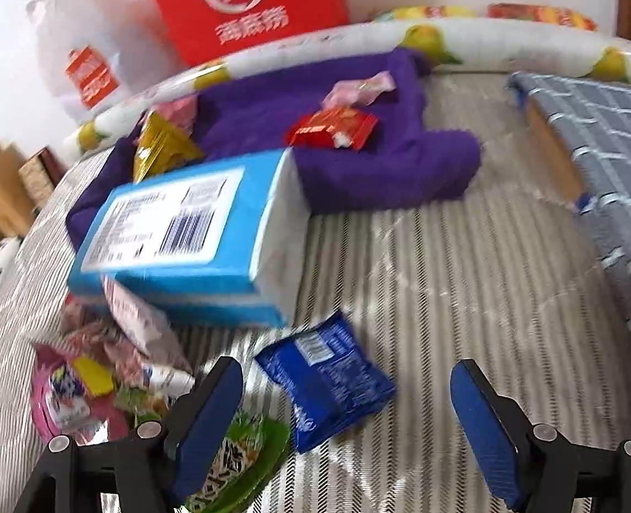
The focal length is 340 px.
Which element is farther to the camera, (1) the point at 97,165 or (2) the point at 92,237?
(1) the point at 97,165

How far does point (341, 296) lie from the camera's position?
192mm

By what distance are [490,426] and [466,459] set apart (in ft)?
0.24

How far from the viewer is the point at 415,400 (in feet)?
0.47

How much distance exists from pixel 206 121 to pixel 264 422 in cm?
35.0

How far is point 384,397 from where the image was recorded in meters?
0.14

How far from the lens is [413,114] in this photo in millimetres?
230

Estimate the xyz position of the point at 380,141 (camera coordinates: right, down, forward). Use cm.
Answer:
(5.1, -9.3, 25.9)

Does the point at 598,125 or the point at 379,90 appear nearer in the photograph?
the point at 598,125

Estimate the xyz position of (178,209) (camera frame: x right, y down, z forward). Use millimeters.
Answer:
(-78, -27, 181)

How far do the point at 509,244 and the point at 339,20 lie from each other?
0.34 m

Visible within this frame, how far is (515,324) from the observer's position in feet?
0.50

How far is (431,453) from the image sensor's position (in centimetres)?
12.7

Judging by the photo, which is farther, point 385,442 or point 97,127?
point 97,127

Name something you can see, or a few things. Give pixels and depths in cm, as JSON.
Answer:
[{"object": "blue foil packet", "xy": [326, 381], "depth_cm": 14.3}]

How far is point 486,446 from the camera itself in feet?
0.23

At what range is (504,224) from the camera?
19.1 cm

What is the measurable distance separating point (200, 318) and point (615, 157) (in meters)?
0.29
